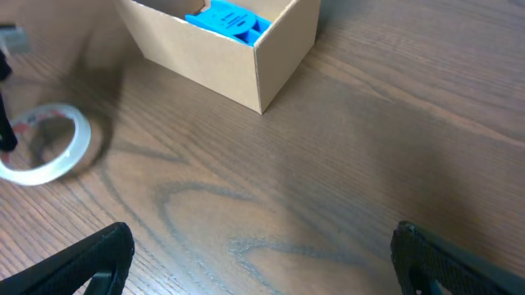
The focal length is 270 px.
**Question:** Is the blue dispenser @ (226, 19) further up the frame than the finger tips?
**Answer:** Yes.

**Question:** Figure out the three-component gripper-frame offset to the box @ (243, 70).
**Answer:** 0.7 inches left, then 1.2 inches up, then 7.7 inches forward.

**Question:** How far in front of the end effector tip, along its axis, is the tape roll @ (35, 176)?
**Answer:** 6.3 inches.

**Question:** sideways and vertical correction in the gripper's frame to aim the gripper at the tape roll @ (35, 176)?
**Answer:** 9.2 inches left, then 2.8 inches down.

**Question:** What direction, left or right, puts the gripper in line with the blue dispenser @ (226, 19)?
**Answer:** Left.

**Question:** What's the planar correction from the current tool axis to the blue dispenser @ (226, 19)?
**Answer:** 1.8 inches left, then 3.1 inches up.

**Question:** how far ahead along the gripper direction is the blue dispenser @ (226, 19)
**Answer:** 12.2 inches.

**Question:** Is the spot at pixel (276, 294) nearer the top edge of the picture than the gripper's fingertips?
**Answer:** No.

